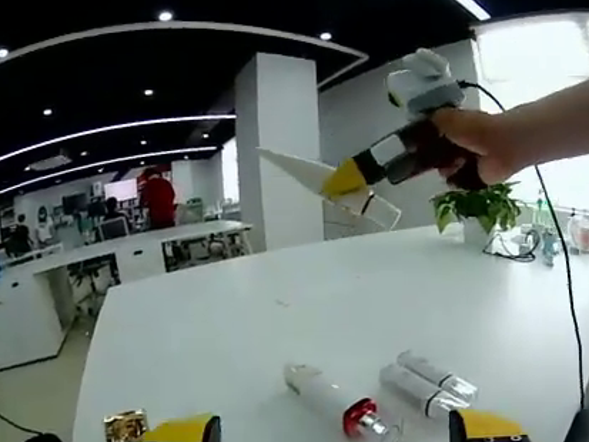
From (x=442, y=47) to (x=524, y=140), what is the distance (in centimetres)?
314.8

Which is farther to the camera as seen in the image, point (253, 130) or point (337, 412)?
point (253, 130)

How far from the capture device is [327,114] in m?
4.007

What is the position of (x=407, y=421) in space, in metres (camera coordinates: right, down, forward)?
(0.118, 0.211, 0.254)

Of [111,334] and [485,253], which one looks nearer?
[111,334]

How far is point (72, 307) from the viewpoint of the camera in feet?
8.262

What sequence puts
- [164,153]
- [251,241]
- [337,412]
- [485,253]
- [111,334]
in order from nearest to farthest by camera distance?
[337,412], [111,334], [485,253], [251,241], [164,153]

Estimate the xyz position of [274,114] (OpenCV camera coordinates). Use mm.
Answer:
(-220, -1083, 2931)

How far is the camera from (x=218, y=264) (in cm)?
111.3

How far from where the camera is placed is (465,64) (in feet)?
7.599

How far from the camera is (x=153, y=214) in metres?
3.829

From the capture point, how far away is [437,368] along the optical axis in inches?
11.85

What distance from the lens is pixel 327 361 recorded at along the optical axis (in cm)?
39.9

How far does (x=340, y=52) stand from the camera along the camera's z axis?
10.180 ft

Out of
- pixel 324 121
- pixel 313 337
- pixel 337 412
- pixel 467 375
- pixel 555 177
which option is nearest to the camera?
pixel 337 412

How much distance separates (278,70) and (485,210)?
259.4cm

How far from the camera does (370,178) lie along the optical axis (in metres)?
0.288

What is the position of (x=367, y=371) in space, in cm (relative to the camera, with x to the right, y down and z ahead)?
(9.7, 20.2, 36.3)

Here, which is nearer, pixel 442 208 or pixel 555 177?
pixel 442 208

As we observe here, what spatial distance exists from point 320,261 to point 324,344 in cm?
57.0

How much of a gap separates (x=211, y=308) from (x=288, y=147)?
2.558 meters

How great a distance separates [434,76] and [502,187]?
104.4 cm

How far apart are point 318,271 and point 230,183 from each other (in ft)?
16.059
